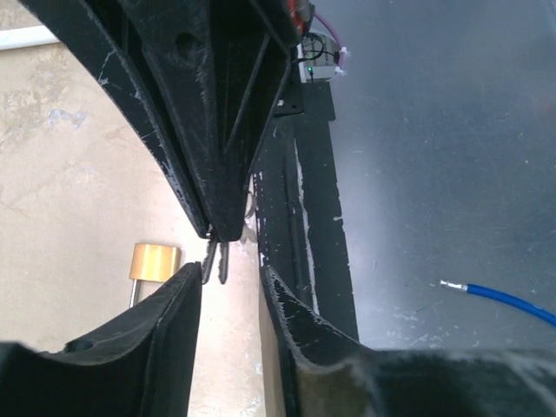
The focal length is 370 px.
Range to the spot at [367, 43] in cm? A rough figure will do. Don't use digits.
fifty-nine centimetres
Quick one: depth of the spot at [540, 98] in cm? A rough figure will do. Don't use digits.
fifty-eight centimetres
From the camera's point of view, is the spot at [345, 73] or the spot at [243, 126] farther away?
the spot at [345, 73]
Give the 3D distance separating the spot at [288, 350] and the spot at [147, 252]. (in cm) A rough figure will do. Don't use digits.
forty-one centimetres
How far is the spot at [367, 43] located from the spot at [505, 335] in cm? A rough figure will do. Don't use digits.
forty-five centimetres
